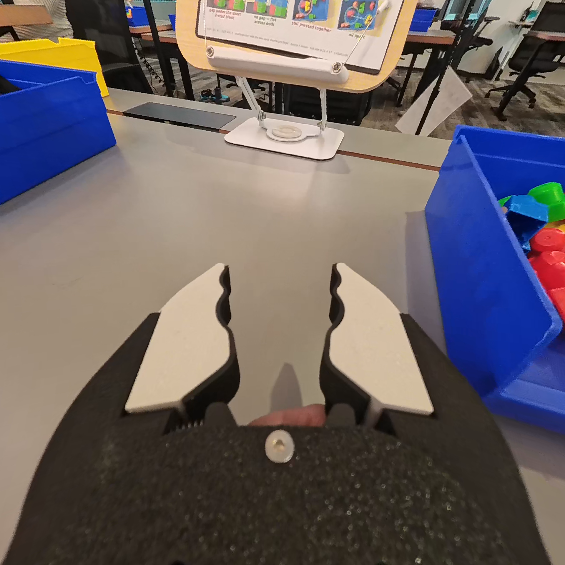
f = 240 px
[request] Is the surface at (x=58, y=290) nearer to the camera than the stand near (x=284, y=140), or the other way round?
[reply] The surface at (x=58, y=290)
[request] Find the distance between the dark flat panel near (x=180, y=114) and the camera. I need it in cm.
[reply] 56.9 cm
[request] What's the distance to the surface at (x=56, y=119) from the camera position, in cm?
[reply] 34.1 cm
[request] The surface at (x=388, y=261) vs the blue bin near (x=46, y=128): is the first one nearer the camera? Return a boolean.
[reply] True
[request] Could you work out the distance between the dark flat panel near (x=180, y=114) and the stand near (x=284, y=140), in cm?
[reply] 29.2 cm
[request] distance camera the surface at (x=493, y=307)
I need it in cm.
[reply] 14.9 cm
